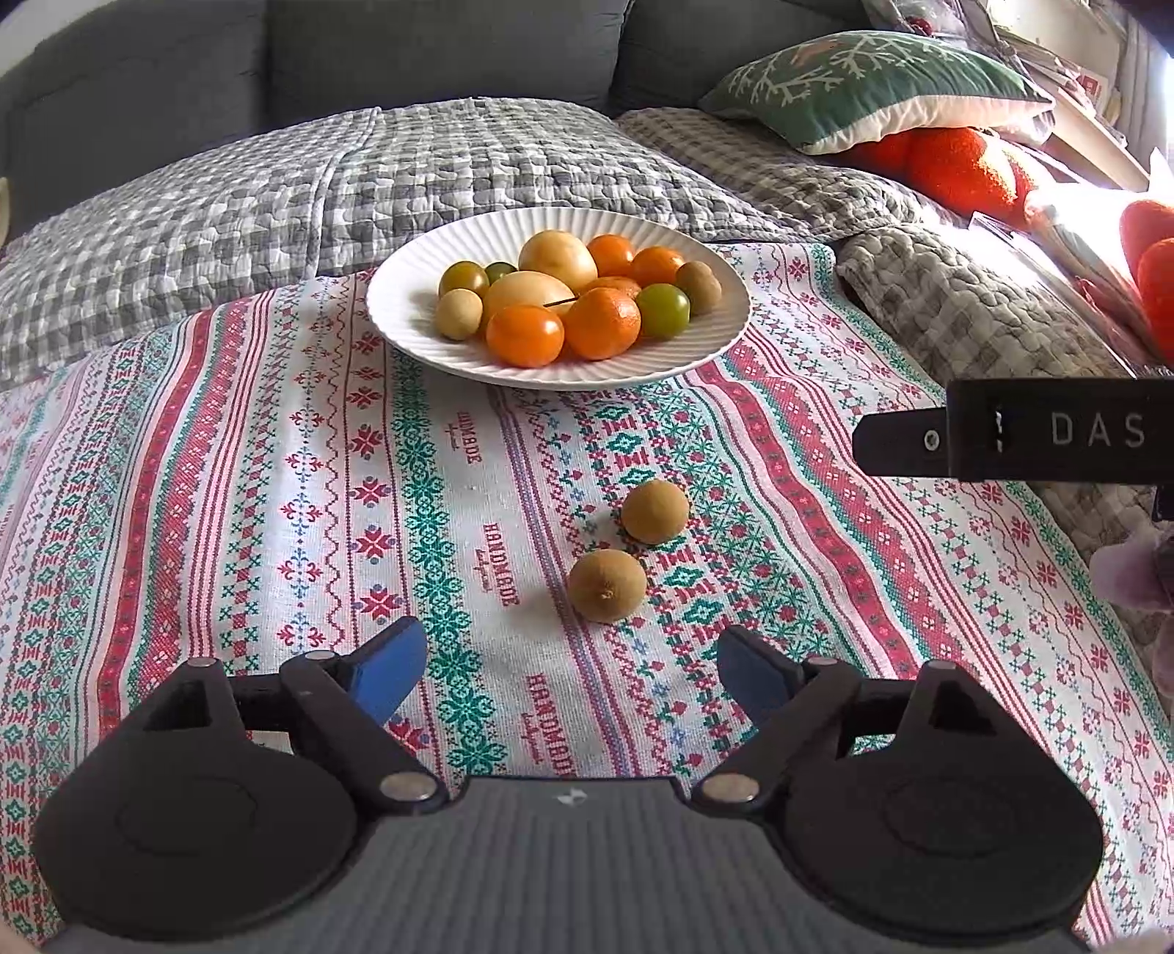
Q1. What would you say the width of the small brown round fruit at (605, 584) is, in cm? Just the number.
A1. 3

Q2. whats closer to the camera the small brown round fruit at (605, 584) or the patterned cloth at (250, 485)
A2. small brown round fruit

Q3. When you look at this photo, can you tell me which of the two, the green cushion or the white ribbed plate, is positioned farther away from the camera that took it?
A3. green cushion

